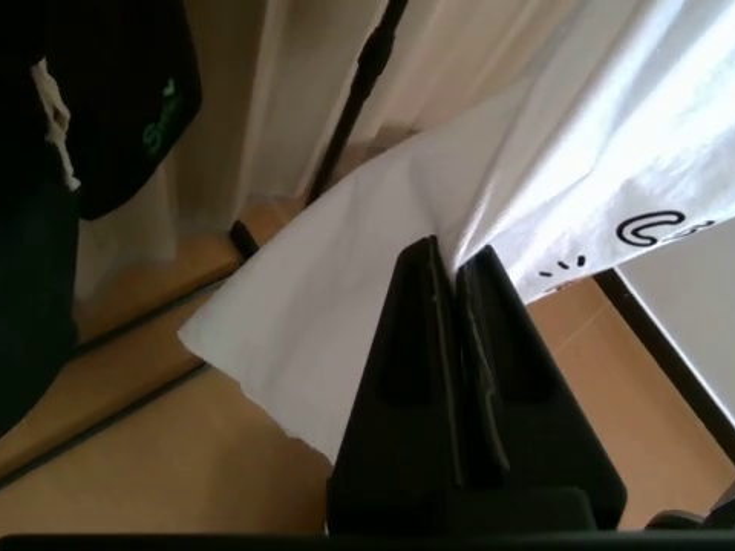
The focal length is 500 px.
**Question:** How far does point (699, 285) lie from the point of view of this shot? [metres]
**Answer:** 1.388

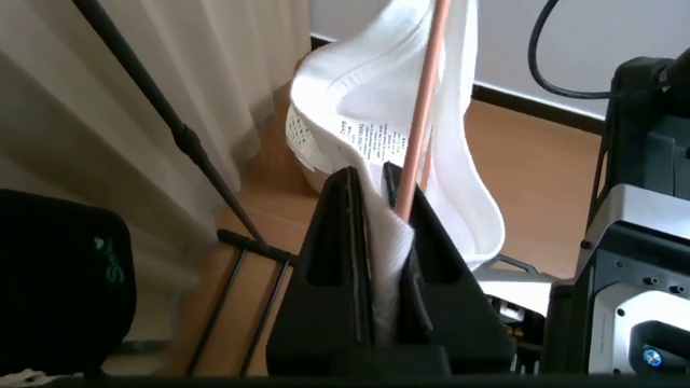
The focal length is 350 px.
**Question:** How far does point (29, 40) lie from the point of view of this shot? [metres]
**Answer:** 0.458

